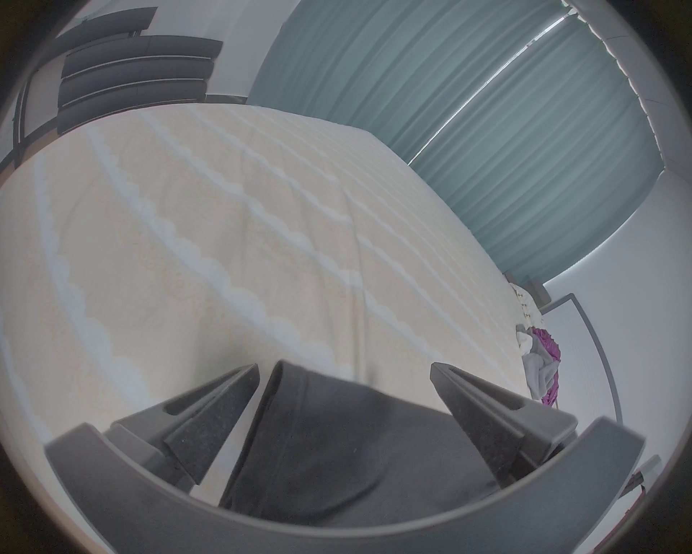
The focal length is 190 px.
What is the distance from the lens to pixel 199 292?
0.094 metres

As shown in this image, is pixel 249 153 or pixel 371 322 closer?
pixel 371 322

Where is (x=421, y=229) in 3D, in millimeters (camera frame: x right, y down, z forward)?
(166, -106, 386)

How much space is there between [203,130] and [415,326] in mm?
367

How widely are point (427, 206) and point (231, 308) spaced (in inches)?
26.05

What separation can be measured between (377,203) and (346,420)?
316 mm

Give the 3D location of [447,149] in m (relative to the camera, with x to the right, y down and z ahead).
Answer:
(0.755, -0.950, 1.108)

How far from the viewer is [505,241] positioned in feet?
4.289

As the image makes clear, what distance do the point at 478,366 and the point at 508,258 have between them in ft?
5.745

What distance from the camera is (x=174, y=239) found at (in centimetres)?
9.8

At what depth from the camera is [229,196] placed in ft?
0.474

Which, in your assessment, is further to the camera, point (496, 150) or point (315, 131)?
point (496, 150)

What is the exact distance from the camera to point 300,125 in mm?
364

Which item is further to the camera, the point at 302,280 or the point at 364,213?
the point at 364,213

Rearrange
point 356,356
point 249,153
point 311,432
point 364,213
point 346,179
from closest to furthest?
point 311,432 → point 356,356 → point 249,153 → point 364,213 → point 346,179

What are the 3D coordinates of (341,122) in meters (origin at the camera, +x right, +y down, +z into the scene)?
(-0.035, -1.295, 1.279)

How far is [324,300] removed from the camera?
146 mm

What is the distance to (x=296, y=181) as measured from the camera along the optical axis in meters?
0.215

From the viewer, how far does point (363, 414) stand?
0.107m

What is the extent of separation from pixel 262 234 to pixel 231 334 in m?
0.085

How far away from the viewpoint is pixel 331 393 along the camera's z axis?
4.15 inches

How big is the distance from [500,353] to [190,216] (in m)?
0.570

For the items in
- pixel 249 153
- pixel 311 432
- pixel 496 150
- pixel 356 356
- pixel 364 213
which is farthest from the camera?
pixel 496 150
